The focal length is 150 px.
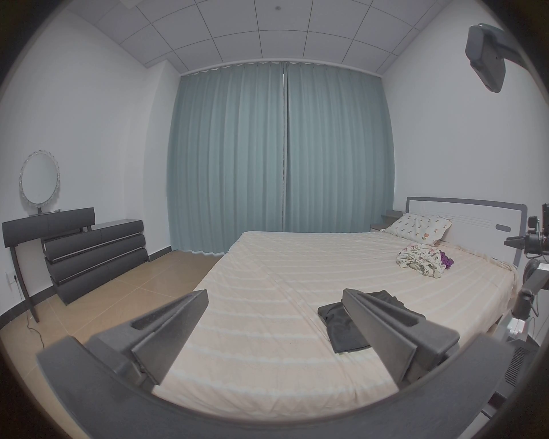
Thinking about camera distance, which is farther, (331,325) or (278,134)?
(278,134)

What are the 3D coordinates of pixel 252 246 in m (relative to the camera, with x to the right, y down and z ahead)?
(-0.156, 0.204, 1.104)

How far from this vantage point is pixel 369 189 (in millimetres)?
1821

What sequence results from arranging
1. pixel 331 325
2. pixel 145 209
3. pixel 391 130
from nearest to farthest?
pixel 331 325 → pixel 145 209 → pixel 391 130

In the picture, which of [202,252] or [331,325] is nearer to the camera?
[331,325]

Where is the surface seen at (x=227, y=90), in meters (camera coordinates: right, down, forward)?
(-0.662, -1.872, 1.669)

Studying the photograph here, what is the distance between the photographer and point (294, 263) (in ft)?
2.675

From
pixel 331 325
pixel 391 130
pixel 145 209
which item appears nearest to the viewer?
pixel 331 325

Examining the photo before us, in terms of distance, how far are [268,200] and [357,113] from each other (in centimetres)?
179.5

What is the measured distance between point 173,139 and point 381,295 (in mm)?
2723

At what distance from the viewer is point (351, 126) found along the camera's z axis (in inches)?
66.93

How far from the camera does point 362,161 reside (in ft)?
5.783

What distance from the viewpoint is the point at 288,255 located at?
932mm

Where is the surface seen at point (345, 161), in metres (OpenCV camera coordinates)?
(0.950, -0.767, 1.771)

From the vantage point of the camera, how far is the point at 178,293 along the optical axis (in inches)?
41.92

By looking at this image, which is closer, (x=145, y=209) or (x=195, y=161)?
(x=145, y=209)

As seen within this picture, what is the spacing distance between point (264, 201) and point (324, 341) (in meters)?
1.682

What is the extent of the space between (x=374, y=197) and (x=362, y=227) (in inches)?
18.09

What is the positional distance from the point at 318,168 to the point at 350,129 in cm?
76.8

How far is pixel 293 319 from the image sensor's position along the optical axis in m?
0.397

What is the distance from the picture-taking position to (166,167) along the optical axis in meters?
1.792

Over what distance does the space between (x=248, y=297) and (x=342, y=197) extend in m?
1.751

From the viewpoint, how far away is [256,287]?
577mm
